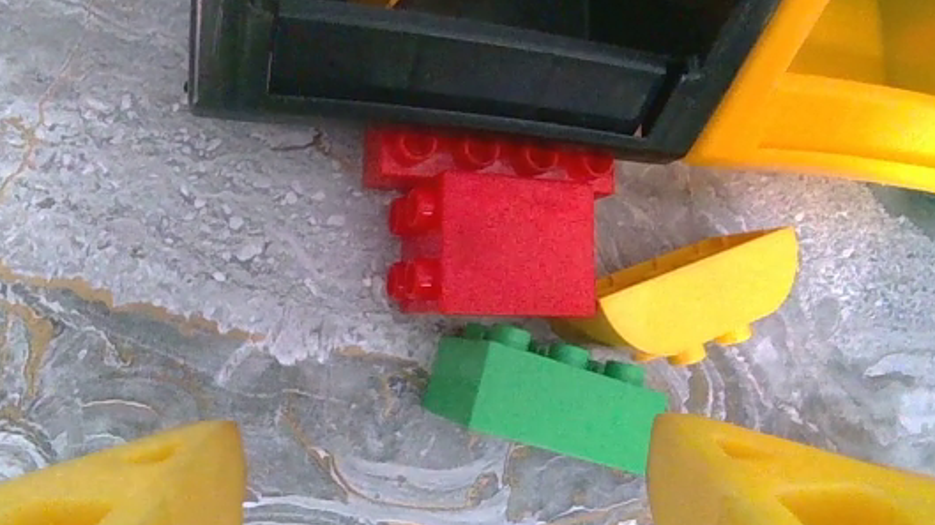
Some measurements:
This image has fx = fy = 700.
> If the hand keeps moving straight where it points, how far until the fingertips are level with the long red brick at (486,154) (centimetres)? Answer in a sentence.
The gripper's remaining advance to be level with the long red brick at (486,154) is 8.7 centimetres.
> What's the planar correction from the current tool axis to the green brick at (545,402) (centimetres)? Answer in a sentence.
The gripper should go 2.3 centimetres to the right and 3.6 centimetres down.
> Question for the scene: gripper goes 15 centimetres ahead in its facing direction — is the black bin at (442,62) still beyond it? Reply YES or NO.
NO
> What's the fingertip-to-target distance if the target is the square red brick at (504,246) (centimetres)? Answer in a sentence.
The gap between the jaw tips and the square red brick at (504,246) is about 6.9 centimetres.
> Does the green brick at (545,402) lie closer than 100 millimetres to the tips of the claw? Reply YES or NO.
YES
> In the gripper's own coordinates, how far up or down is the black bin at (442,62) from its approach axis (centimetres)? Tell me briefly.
Move the gripper 3.3 centimetres up.
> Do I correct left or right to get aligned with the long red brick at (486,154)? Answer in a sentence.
In the photo, the long red brick at (486,154) is found to the right of the gripper.
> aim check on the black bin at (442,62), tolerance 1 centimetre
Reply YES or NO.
NO
